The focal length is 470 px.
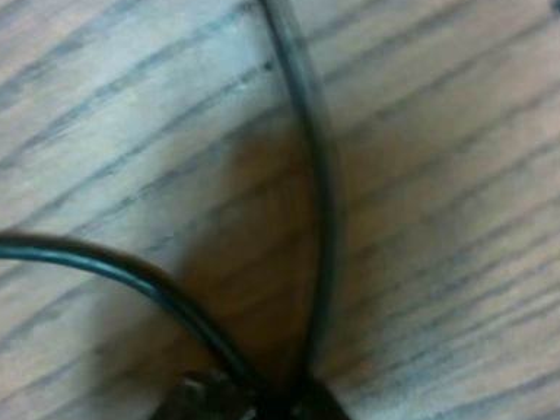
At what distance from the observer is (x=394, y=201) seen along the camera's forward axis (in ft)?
0.31

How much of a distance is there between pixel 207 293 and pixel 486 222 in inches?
2.25

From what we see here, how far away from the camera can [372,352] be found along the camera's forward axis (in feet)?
0.32

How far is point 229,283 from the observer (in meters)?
0.09

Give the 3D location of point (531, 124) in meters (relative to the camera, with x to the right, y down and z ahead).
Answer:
(0.048, -0.016, 0.093)

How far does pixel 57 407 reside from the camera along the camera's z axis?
0.317 ft

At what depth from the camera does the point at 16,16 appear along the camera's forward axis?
0.09 meters

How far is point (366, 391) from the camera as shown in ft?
0.32

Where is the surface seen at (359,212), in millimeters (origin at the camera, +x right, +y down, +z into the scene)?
(15, 0, 93)

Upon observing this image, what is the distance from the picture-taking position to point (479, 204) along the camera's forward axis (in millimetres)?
94

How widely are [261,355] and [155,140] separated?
0.05m

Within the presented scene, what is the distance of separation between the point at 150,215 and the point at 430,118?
5.7cm

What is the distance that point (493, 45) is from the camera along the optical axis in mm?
90

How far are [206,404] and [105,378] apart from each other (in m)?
0.03

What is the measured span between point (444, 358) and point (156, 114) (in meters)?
0.08

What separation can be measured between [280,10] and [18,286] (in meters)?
0.07

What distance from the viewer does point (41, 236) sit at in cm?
9.2

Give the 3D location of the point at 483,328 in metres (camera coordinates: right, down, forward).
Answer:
(0.042, 0.024, 0.097)
